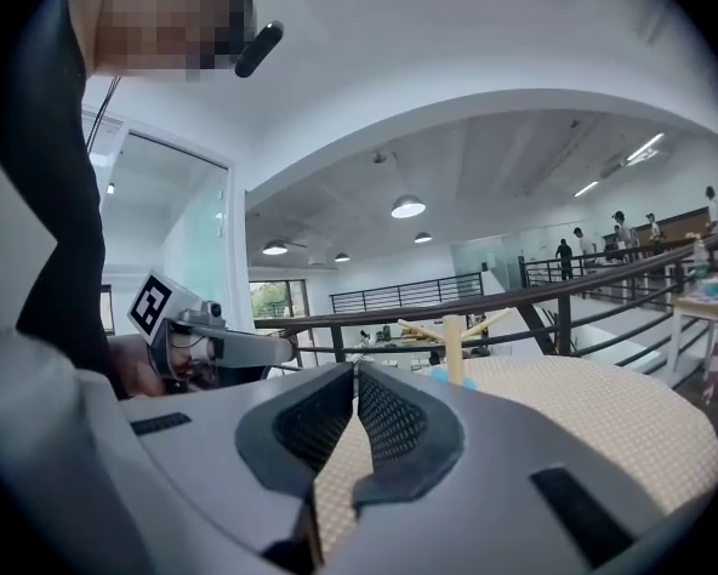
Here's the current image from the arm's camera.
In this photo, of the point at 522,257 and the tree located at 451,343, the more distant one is the point at 522,257.
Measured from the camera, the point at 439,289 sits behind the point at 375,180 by 7.8 feet.
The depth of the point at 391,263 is 22.1 feet.
